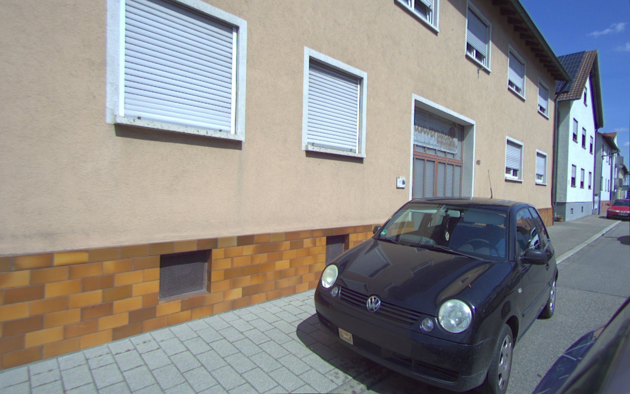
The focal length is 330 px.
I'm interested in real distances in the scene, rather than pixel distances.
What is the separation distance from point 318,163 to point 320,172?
138mm

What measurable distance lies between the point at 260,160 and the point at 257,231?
34.0 inches

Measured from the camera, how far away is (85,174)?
2.88m

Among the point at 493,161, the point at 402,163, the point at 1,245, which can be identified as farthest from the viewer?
the point at 493,161

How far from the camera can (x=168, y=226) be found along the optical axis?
3371 mm

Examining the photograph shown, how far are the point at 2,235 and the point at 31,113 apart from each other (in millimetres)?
949

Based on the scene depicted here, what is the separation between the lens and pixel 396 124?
6.26m

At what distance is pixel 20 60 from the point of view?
257 centimetres

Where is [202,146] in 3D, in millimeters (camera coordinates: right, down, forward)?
(-1209, -504, 3630)

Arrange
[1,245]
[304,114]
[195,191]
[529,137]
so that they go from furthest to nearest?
1. [529,137]
2. [304,114]
3. [195,191]
4. [1,245]

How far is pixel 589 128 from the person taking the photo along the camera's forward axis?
23.2m

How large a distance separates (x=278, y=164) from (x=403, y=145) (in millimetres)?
3084

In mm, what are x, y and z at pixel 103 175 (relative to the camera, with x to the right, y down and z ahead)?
(-1900, -159, 2979)

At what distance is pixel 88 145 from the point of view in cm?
290

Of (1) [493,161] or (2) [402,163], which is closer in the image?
(2) [402,163]

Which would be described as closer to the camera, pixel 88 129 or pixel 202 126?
pixel 88 129

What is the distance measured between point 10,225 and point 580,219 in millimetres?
25761

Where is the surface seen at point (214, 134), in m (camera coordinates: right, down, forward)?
(-1.08, -0.63, 3.65)

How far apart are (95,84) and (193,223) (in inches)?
60.9

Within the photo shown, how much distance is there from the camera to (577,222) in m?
17.6

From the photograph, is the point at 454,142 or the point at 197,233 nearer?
the point at 197,233

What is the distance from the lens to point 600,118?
2649cm

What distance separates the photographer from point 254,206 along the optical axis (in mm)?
4119
